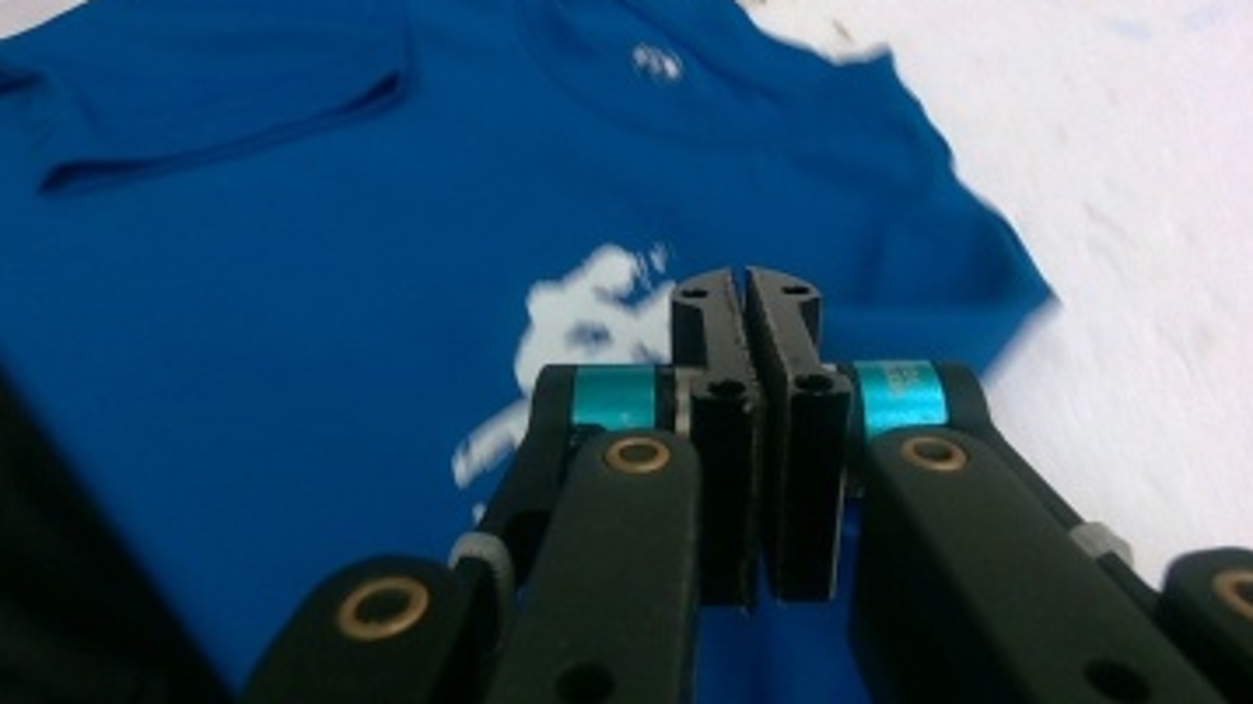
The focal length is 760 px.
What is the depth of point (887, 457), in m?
0.074
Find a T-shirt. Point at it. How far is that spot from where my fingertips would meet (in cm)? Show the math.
Where the fingertips would meet: at (720, 397), depth ~ 11.2 cm
T-shirt: at (344, 176), depth ~ 22.6 cm
Ahead = object depth - fingertip depth = 22.6 - 11.2 = 11.4 cm
Right of the fingertips ~ -10.3 cm
Down from the fingertips ~ -5.7 cm
Straight-line distance = sqrt(ahead**2 + right**2 + down**2) = sqrt(11.4**2 + (-10.3)**2 + (-5.7)**2) = 16.4 cm
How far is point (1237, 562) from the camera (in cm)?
6.1
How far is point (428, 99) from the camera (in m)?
0.235
